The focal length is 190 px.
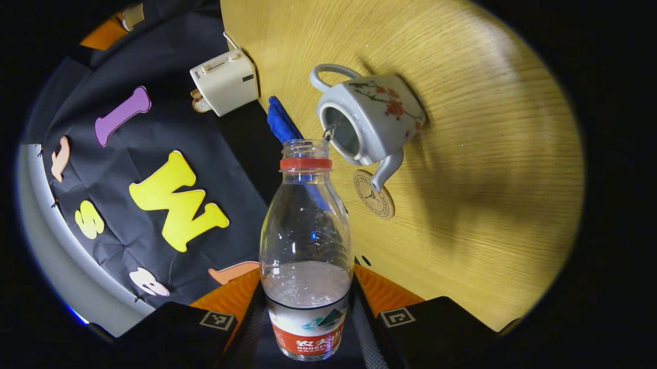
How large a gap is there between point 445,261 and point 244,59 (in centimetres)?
61.1

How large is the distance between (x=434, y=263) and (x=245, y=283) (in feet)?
0.74

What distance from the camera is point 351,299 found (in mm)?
96

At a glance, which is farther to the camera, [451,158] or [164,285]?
[164,285]

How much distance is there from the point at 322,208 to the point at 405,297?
0.07m

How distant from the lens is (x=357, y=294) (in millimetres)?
88

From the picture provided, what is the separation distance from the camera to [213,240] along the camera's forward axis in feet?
1.87

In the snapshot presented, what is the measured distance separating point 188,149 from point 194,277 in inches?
23.68

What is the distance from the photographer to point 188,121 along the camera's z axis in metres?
0.49

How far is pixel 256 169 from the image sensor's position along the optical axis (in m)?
0.59

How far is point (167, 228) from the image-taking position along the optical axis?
0.50 m

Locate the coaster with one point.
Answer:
(374,195)

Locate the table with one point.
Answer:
(465, 149)

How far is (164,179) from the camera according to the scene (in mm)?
482

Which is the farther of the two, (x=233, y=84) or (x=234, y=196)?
(x=234, y=196)

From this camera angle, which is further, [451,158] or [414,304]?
[451,158]

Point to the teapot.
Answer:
(369, 118)

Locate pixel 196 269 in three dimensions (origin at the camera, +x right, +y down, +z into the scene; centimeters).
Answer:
(-53.2, 40.1, 55.9)

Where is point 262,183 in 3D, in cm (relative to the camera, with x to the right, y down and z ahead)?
(-22.1, -0.3, 60.5)

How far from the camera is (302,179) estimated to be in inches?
3.67

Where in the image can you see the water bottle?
(305,250)
